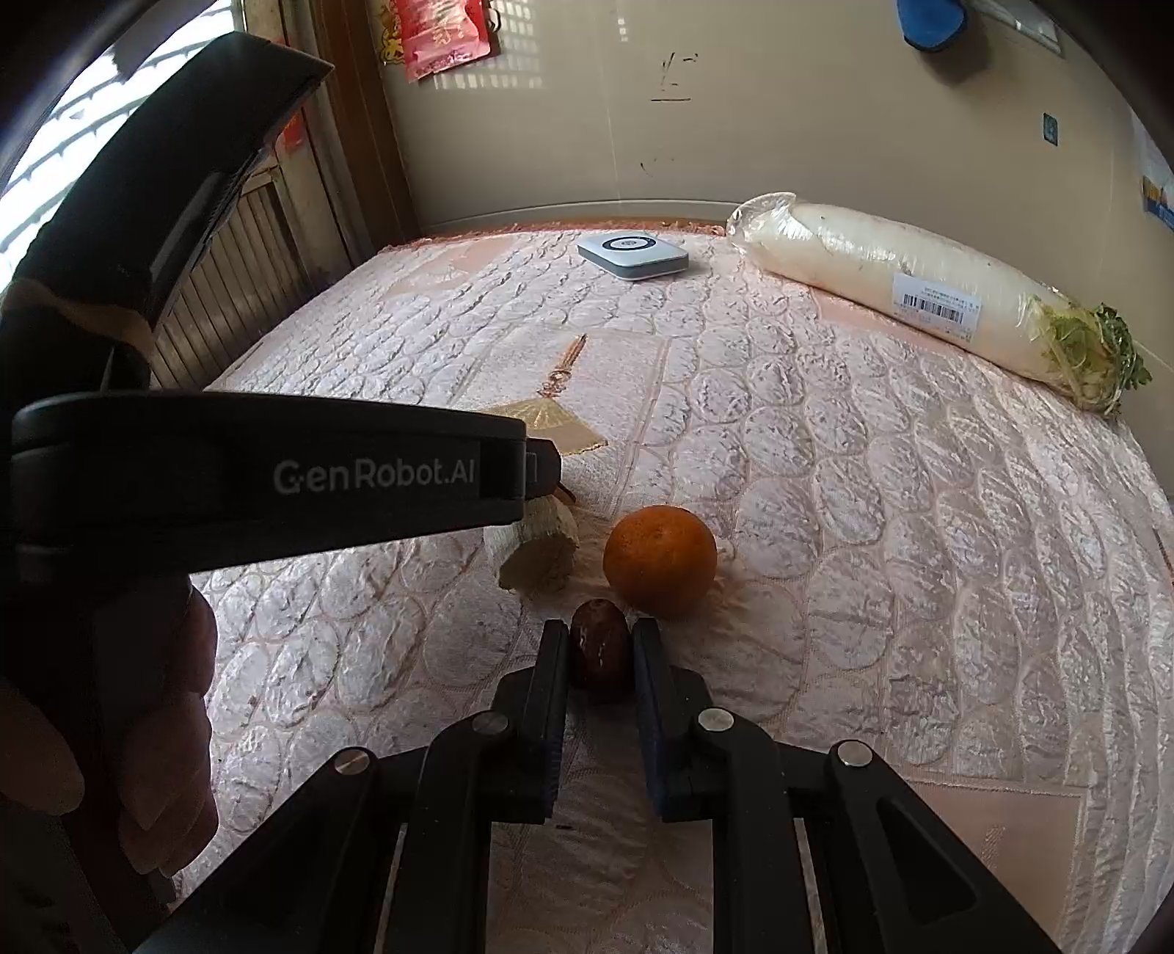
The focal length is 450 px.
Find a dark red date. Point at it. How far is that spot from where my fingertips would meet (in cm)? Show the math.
Where the fingertips would meet: at (593, 645), depth ≈ 12.9 cm
Dark red date: at (601, 649), depth ≈ 11.1 cm
Ahead = object depth - fingertip depth = 11.1 - 12.9 = -1.8 cm
Right of the fingertips ≈ 0.2 cm
Down from the fingertips ≈ -0.4 cm
Total distance = √(ahead² + right² + down²) = √((-1.8)² + 0.2² + (-0.4)²) = 1.9 cm
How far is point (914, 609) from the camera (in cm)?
11.8
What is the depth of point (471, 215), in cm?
62.1
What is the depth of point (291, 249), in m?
0.480
